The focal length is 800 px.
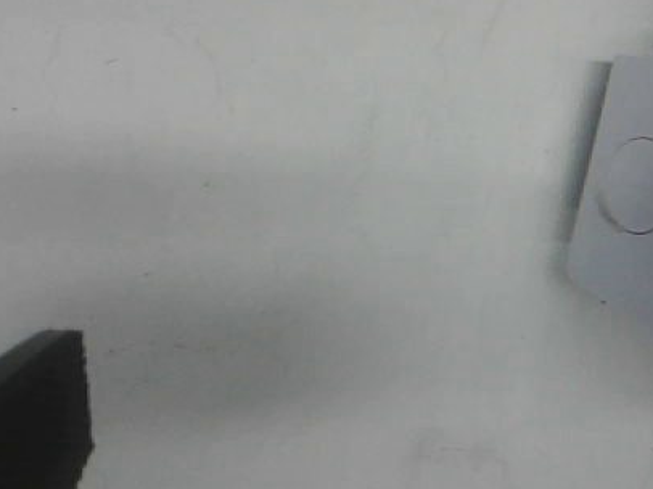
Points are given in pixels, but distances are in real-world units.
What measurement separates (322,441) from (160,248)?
0.355ft

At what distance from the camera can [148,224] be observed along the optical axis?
272mm

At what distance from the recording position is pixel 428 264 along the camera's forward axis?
32.1 centimetres

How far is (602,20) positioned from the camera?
1.028 ft

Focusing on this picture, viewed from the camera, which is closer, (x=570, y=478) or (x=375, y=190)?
(x=375, y=190)

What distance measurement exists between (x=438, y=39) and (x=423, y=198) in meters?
0.061

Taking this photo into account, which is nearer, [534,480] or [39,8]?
[39,8]

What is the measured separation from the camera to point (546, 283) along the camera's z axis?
13.68 inches

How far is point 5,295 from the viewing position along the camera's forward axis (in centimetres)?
26.3

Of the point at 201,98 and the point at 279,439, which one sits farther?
the point at 279,439

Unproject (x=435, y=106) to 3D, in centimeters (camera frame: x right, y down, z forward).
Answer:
(4.1, -5.2, 29.8)

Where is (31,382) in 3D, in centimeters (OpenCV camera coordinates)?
(-3.6, 1.7, 10.5)

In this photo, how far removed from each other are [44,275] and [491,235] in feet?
0.557

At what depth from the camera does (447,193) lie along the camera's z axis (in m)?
0.313

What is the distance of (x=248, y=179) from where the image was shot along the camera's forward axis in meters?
0.280

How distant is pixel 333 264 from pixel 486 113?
0.275 ft

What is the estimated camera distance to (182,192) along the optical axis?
27.3 cm
